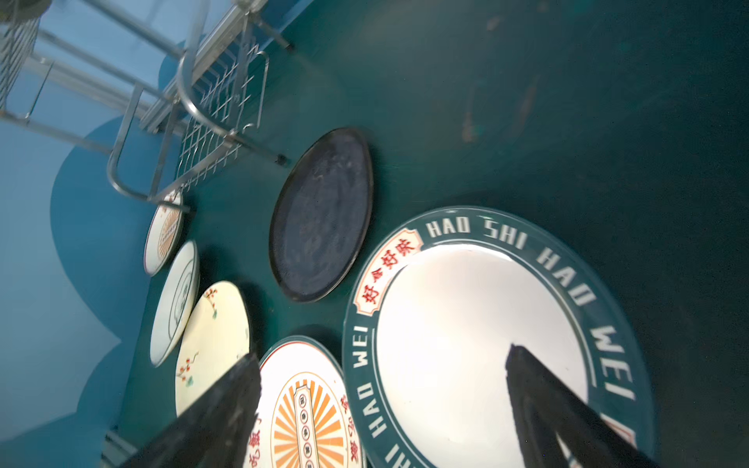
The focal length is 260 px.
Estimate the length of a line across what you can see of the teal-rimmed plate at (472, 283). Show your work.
Real size ≈ 19.6 cm
Edges: (343, 348), (630, 326)
Size in pixels = √((630 - 343)² + (348 - 326)²) = 288 px
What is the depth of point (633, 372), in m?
0.13
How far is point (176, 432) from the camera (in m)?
0.06
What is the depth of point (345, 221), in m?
0.29
